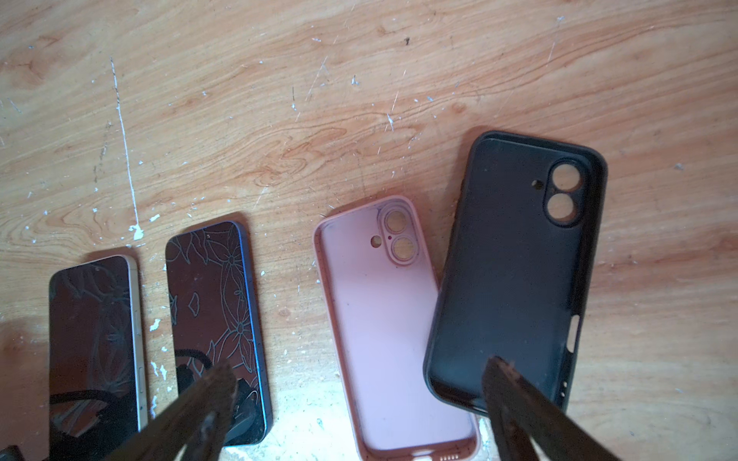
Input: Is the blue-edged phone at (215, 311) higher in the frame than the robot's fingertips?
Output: Yes.
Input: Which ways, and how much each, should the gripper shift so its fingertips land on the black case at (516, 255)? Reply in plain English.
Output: About 9.3 centimeters to the right, 0.2 centimeters up and 7.1 centimeters forward.
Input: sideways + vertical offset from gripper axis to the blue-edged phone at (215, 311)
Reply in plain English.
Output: To center the blue-edged phone at (215, 311) on the tool axis, the gripper moves 11.1 centimeters to the left and 5.3 centimeters down.
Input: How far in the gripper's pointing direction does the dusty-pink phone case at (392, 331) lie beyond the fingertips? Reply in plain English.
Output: 6.1 centimeters in the pointing direction.
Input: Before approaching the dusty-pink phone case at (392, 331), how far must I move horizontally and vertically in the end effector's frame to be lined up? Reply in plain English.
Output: To center the dusty-pink phone case at (392, 331) on the tool axis, the gripper moves 1.9 centimeters to the right and 4.7 centimeters down.
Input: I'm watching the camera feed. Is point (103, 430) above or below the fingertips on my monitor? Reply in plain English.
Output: In the shot, point (103, 430) is below the fingertips.
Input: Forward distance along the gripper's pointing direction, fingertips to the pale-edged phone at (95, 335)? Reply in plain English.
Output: It's 9.2 centimeters.
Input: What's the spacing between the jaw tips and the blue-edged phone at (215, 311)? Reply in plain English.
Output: It's 14.9 centimeters.
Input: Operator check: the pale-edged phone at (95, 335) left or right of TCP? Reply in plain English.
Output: left
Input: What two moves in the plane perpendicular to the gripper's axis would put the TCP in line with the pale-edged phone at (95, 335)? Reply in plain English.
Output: In gripper coordinates, pointing the fingers straight at the pale-edged phone at (95, 335) calls for a shift of 22.7 centimeters to the left and 8.8 centimeters down.
